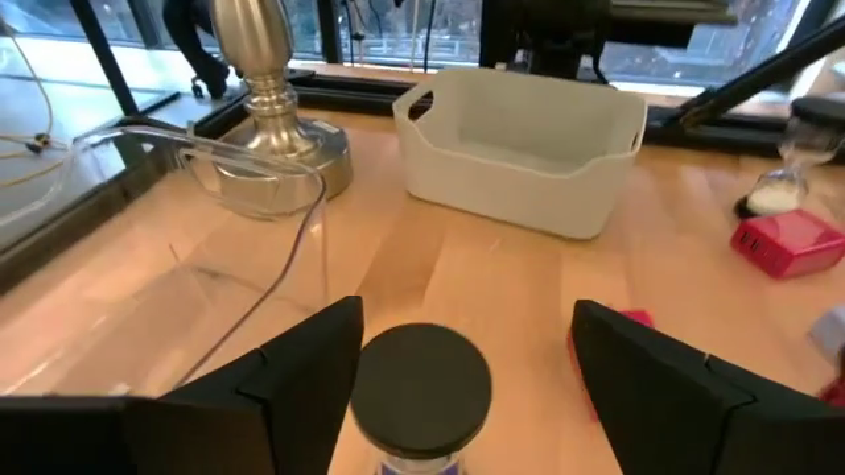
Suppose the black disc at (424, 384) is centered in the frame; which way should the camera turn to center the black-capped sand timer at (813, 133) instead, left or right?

right

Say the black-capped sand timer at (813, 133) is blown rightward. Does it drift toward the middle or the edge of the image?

the edge

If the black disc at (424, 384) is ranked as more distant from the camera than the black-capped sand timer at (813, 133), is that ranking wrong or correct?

wrong

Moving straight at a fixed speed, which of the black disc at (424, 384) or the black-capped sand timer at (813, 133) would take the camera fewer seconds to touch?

the black disc

